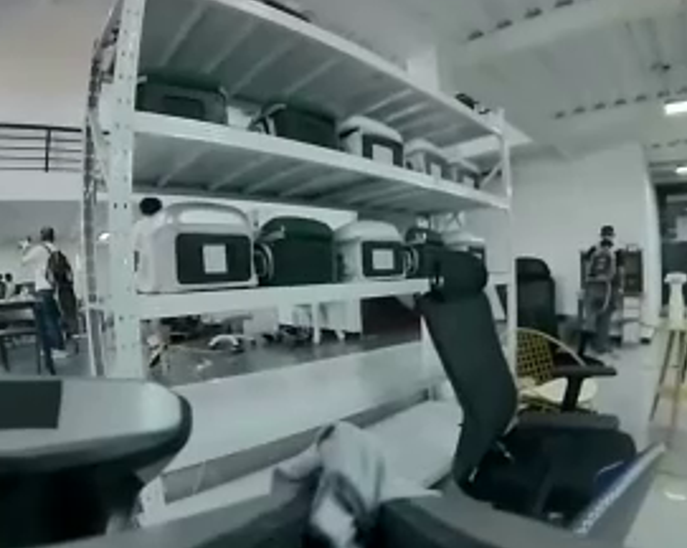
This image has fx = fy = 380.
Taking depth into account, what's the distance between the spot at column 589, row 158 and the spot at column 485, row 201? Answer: Approx. 4.08 m.
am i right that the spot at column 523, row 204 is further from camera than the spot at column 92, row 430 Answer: Yes.
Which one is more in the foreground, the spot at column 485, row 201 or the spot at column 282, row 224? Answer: The spot at column 282, row 224.
